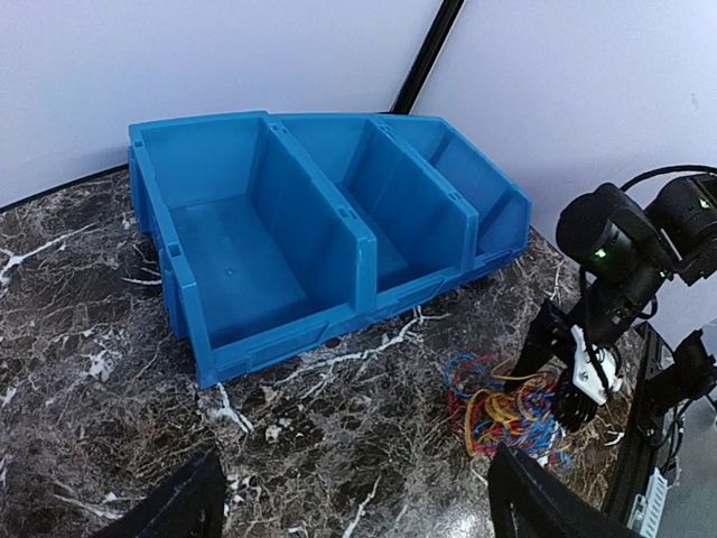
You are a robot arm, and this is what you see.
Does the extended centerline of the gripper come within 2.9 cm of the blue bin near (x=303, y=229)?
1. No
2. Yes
1
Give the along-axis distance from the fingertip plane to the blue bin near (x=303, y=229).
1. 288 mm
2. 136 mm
1
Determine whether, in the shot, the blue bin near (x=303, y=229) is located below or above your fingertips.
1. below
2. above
2
